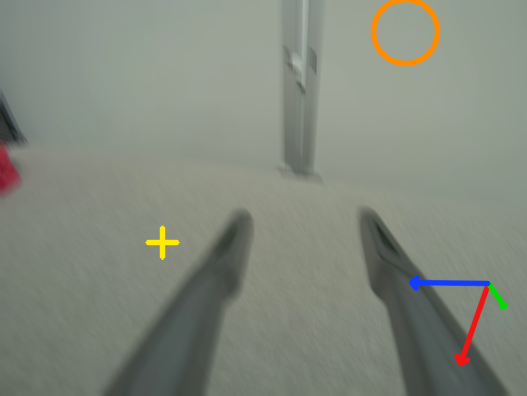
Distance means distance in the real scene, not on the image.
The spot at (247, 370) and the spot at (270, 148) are 0.563 m apart.
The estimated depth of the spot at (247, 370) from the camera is 0.155 m.
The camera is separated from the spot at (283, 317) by 0.181 m.
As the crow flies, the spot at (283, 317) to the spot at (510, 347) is 0.146 m.
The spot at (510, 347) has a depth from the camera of 0.152 m.
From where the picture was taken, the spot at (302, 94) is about 0.582 m away.
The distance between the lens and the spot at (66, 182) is 0.362 m.
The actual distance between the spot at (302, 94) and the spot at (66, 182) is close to 0.443 m.
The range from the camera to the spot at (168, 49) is 0.642 m.
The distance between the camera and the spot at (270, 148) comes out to 0.673 m.
